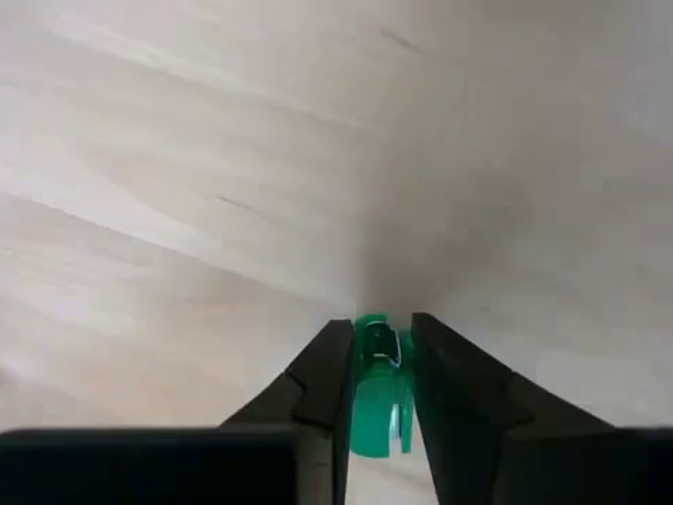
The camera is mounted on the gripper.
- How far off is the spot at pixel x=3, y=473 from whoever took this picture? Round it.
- That's 4 cm.
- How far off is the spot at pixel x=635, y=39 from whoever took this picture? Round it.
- That's 7 cm.
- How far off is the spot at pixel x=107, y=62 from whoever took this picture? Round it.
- That's 10 cm.
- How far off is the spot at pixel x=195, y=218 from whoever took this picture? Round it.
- That's 12 cm.
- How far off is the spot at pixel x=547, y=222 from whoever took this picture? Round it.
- That's 9 cm.
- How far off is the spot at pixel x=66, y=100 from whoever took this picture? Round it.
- That's 11 cm.
